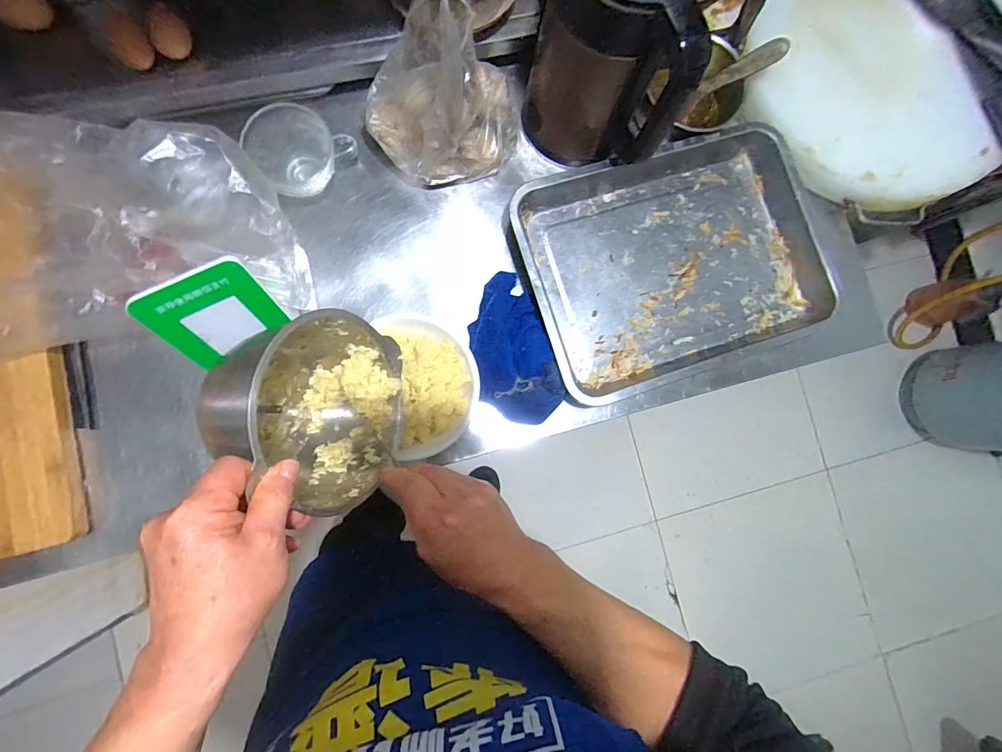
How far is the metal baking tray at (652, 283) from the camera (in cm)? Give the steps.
Edge pixels: (536, 306), (802, 209)
Actual span ~ 37.6 cm
Apparent span = sqrt((802 - 536)**2 + (306 - 209)**2) = 283 px
Focal length ~ 440 px
Distance from the camera = focal length * actual span / apparent span = 440 * 37.6 / 283 = 58.5 cm
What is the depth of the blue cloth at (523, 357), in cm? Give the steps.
Edge pixels: (491, 278), (541, 423)
Actual span ~ 19.2 cm
Apparent span = sqrt((541 - 491)**2 + (423 - 278)**2) = 153 px
Distance from the camera = focal length * actual span / apparent span = 440 * 19.2 / 153 = 55.2 cm
